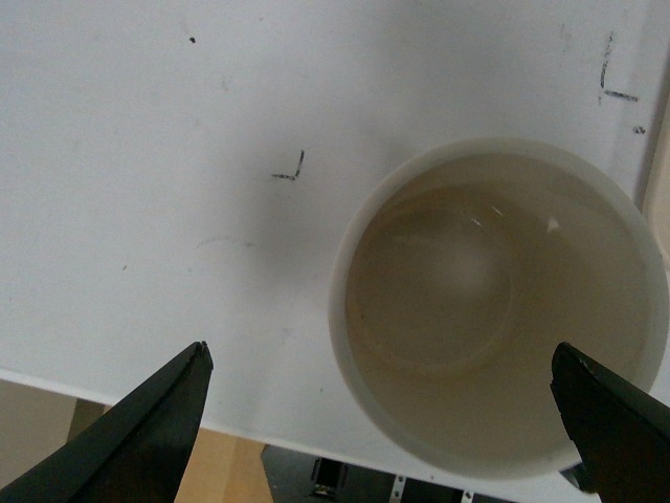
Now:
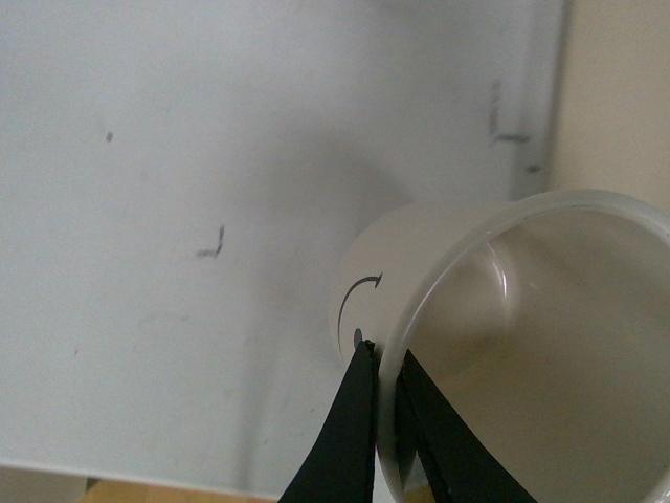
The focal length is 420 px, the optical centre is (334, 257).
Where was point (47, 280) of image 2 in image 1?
[102, 185]
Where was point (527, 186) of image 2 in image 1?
[630, 147]
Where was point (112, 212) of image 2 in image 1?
[184, 120]
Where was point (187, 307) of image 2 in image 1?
[255, 232]
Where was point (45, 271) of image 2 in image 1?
[101, 176]
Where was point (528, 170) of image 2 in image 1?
[633, 130]
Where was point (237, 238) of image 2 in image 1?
[317, 164]
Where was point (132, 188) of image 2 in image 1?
[209, 96]
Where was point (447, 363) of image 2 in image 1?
[547, 315]
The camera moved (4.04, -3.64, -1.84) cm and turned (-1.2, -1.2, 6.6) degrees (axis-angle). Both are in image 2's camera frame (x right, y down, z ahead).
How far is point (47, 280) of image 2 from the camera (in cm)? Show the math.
Same point in image 1: (102, 185)
Lens distortion: small
Without the rotation = (102, 185) rotated by (1.2, 1.2, -6.6) degrees = (105, 203)
Shift in y = 203 - 280 = -77 px
Pixels from centre = 203 - 257 = -54 px
Depth = (focal length * move down - pixels from centre * move ahead) / shift = (420 * (-3.64) - (-54) * (-1.84)) / (-77) = (-1528.8 - 99.36) / (-77) = -1628.16 / (-77) = 21.1 cm
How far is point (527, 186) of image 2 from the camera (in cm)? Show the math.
Same point in image 1: (630, 147)
Lens distortion: small
Without the rotation = (630, 147) rotated by (1.2, 1.2, -6.6) degrees = (630, 101)
Shift in x = 630 - 527 = 103 px
Pixels from centre = 630 - 334 = 296 px
Depth = (focal length * move right - pixels from centre * move ahead) / shift = (420 * 4.04 - 296 * (-1.84)) / 103 = (1696.8 - (-544.64)) / 103 = 2241.44 / 103 = 21.8 cm
